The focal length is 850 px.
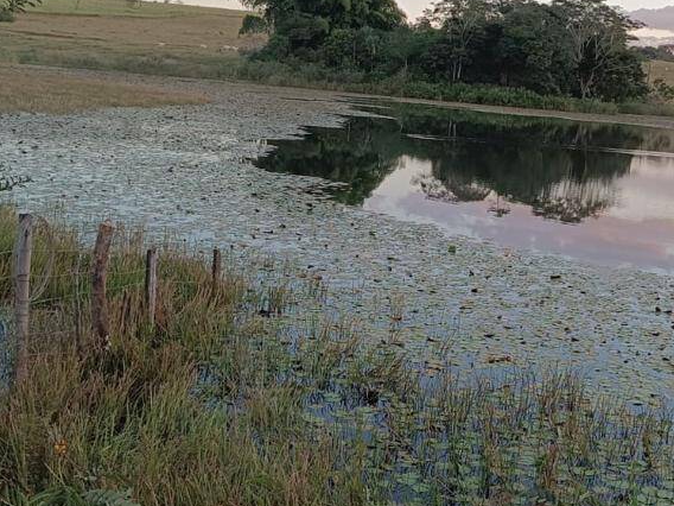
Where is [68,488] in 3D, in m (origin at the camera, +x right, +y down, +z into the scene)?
(-1.23, 1.10, 4.40)

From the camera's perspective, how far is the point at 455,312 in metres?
9.82

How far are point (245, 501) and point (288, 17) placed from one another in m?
65.6

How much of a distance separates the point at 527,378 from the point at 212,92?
151 feet

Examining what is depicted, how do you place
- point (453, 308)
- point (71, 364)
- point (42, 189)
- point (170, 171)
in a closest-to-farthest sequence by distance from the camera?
1. point (71, 364)
2. point (453, 308)
3. point (42, 189)
4. point (170, 171)

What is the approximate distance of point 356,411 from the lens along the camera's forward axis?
271 inches

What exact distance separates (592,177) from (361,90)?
39.1m

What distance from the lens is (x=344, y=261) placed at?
12127 millimetres

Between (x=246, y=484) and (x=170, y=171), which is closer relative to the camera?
(x=246, y=484)

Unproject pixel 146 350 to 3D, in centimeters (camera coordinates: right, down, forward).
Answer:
(-150, 79, 743)

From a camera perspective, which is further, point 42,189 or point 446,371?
point 42,189

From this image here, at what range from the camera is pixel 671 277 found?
12.5 metres

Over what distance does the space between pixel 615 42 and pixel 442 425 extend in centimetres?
6412

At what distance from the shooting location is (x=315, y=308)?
9.71 metres

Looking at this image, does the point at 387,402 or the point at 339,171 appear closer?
the point at 387,402

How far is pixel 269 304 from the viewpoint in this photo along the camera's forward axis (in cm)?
960

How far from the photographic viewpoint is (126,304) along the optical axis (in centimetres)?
802

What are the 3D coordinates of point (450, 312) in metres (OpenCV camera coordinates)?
(1.31, 0.69, 9.81)

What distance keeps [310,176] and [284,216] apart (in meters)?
6.02

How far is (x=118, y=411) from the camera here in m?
6.03

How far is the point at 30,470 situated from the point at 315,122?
32.8 m

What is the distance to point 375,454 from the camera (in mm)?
6033

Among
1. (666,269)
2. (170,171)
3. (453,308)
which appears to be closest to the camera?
(453,308)
